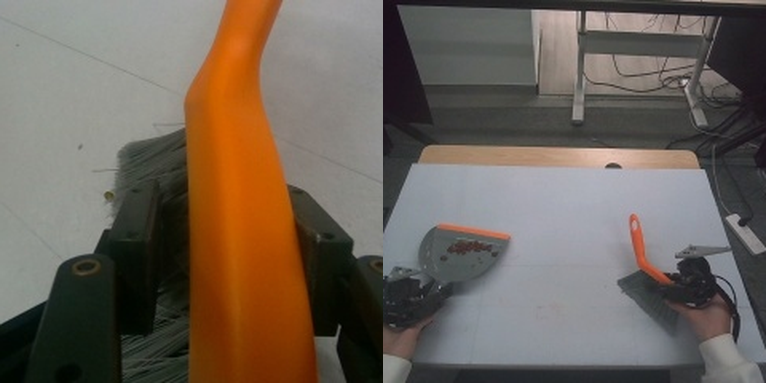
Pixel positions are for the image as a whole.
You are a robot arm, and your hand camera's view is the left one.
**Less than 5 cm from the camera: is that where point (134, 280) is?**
no

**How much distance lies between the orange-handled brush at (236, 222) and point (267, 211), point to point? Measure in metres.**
0.008

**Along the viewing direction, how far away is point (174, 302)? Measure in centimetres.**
10.6

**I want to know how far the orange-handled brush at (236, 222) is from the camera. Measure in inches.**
3.1

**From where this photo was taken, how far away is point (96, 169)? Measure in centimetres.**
16.1

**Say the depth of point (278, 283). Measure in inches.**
2.9

